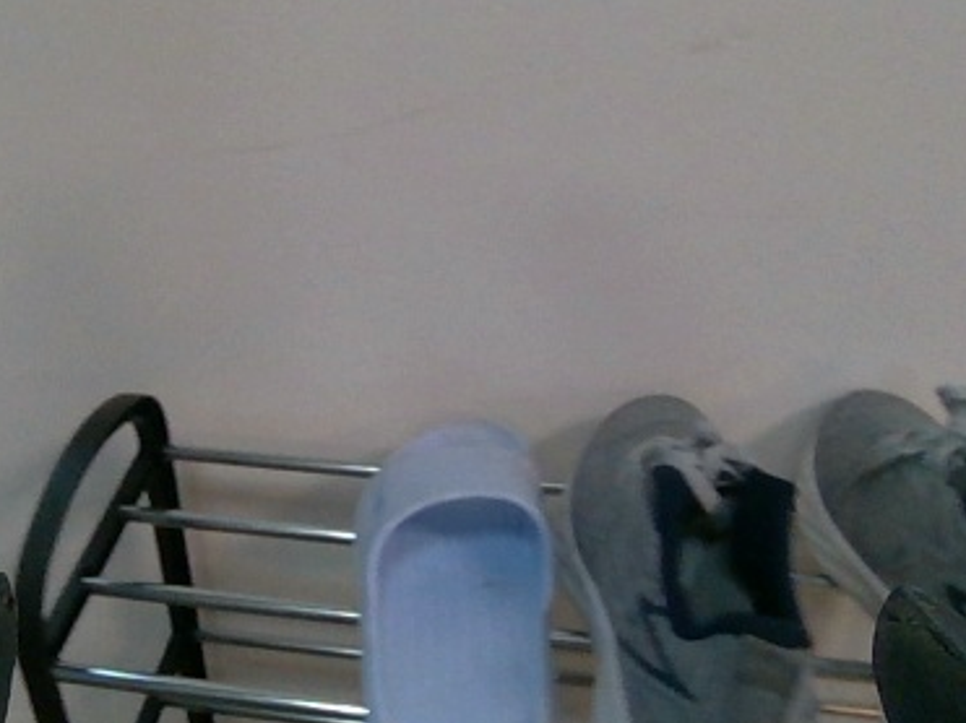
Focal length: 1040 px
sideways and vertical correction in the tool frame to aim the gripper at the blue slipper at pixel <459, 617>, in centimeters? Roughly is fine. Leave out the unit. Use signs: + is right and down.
(4, 27)
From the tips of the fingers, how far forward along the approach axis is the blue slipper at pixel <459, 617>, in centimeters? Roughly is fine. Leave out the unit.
29
